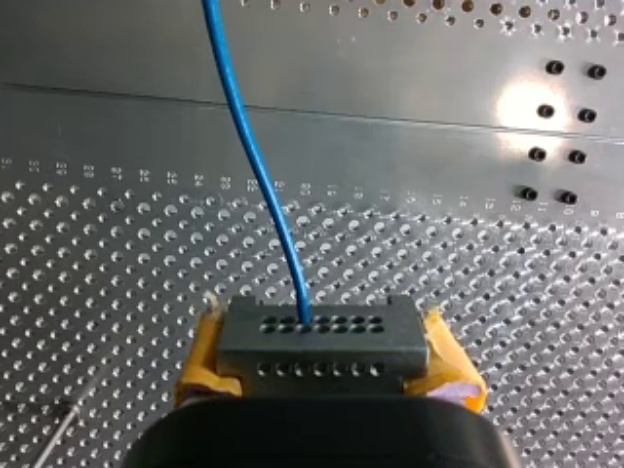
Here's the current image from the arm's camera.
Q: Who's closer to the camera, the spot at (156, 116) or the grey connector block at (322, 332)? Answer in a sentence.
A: When the spot at (156, 116) and the grey connector block at (322, 332) are compared by distance to the camera, the closer is the grey connector block at (322, 332).
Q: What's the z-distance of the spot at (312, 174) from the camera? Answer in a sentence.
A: The photo places the spot at (312, 174) at a depth of 436 mm.
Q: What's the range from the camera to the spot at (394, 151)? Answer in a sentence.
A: The z-distance from the camera to the spot at (394, 151) is 432 mm.
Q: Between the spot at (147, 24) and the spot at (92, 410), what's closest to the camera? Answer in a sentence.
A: Out of the spot at (147, 24) and the spot at (92, 410), closest to the camera is the spot at (147, 24).
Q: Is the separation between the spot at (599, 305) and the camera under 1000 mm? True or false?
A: true
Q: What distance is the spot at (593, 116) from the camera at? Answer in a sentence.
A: The camera is separated from the spot at (593, 116) by 422 mm.
